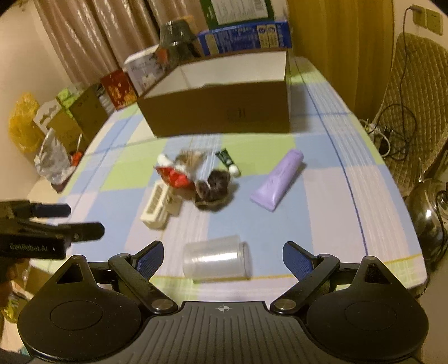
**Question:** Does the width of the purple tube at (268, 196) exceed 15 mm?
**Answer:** Yes.

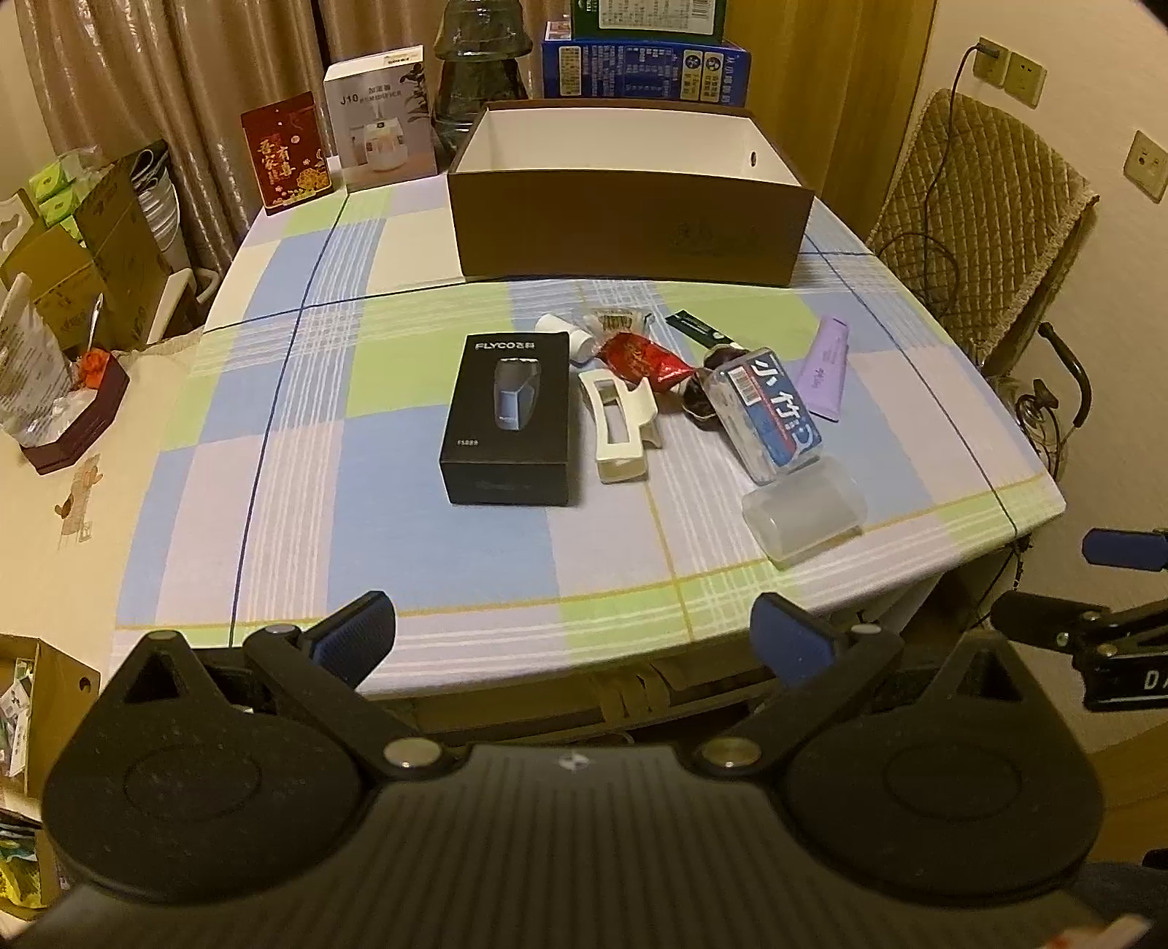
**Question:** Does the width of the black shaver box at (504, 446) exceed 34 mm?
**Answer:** Yes.

